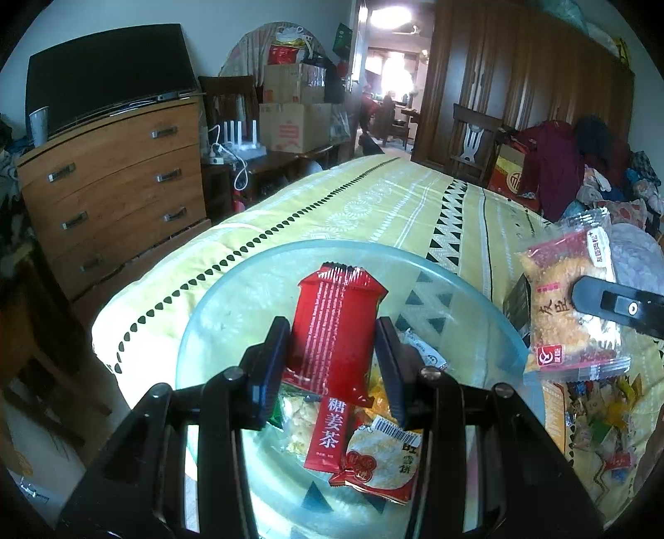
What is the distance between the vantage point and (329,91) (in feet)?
5.251

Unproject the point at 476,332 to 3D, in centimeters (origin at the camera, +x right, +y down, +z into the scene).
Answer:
(25.9, 12.0, 37.6)

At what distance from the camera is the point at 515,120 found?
1.315m

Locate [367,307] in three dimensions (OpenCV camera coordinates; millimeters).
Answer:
(18, 20, 115)

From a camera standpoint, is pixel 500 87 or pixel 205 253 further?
pixel 500 87

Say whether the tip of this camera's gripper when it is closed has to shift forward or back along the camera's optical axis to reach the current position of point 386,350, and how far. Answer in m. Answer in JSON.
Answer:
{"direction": "back", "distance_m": 0.040}

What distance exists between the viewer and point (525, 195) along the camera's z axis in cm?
123.1

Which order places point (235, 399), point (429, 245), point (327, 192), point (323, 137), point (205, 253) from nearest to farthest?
point (235, 399), point (205, 253), point (429, 245), point (327, 192), point (323, 137)

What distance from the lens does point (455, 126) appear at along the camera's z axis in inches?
62.51

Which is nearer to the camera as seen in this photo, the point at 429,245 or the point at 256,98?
the point at 429,245

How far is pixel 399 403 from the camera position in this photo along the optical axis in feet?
0.223

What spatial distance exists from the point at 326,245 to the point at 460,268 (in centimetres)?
36.6

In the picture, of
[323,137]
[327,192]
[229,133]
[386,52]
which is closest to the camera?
[327,192]

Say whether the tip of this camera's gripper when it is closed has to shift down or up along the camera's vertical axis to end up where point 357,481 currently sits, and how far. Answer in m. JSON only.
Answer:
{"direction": "down", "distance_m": 0.164}

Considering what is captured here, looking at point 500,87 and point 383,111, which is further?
point 383,111

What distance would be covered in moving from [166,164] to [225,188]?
0.430m

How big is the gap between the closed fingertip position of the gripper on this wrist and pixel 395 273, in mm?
227

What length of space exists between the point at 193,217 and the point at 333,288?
1.100 meters

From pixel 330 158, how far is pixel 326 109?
0.410 meters

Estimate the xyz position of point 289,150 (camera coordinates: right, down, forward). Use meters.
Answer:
(-0.233, -0.693, 1.436)

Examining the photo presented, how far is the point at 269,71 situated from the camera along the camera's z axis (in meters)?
1.240

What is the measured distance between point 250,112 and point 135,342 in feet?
4.993

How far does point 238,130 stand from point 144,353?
1.237 metres

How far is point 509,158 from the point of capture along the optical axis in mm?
1249

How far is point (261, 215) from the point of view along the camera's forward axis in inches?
22.21

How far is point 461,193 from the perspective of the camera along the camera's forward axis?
0.915 meters

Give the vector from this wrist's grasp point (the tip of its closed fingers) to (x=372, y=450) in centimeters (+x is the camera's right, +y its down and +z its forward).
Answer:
(4.3, 14.4, 6.1)
